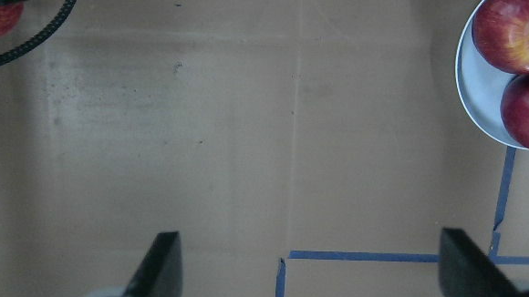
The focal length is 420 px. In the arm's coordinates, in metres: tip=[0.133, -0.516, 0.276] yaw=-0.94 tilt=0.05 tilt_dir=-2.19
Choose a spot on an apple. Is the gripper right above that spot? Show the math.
Apple: pixel (518, 32)
Going straight down, the gripper lands at: (285, 104)
Gap right in the image ≈ 0.193 m
Gap up in the image ≈ 0.071 m
Image right, in the arm's axes = (cos(yaw), sin(yaw)) = (cos(-0.94), sin(-0.94)) = (0.590, -0.808)
Image up, in the arm's axes = (-sin(yaw), cos(yaw)) = (0.808, 0.590)
Move = gap right * image right + gap up * image up = 0.193 * (0.590, -0.808) + 0.071 * (0.808, 0.590) = (0.171, -0.114) m
Goal = tip + move = (0.133, -0.516) + (0.171, -0.114) = (0.304, -0.630) m
Distance to move = sqrt(0.171^2 + (-0.114)^2) = 0.206 m
Lined up (within 0.02 m)? 0.206 >= 0.02, so no
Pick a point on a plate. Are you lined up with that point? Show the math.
Plate: pixel (482, 83)
Going straight down, the gripper lands at: (285, 104)
Gap right in the image ≈ 0.198 m
Gap up in the image ≈ 0.017 m
Image right, in the arm's axes = (cos(yaw), sin(yaw)) = (cos(-0.94), sin(-0.94)) = (0.590, -0.808)
Image up, in the arm's axes = (-sin(yaw), cos(yaw)) = (0.808, 0.590)
Move = gap right * image right + gap up * image up = 0.198 * (0.590, -0.808) + 0.017 * (0.808, 0.590) = (0.131, -0.150) m
Goal = tip + move = (0.133, -0.516) + (0.131, -0.150) = (0.264, -0.666) m
Distance to move = sqrt(0.131^2 + (-0.150)^2) = 0.199 m
Lined up (within 0.02 m)? 0.199 >= 0.02, so no
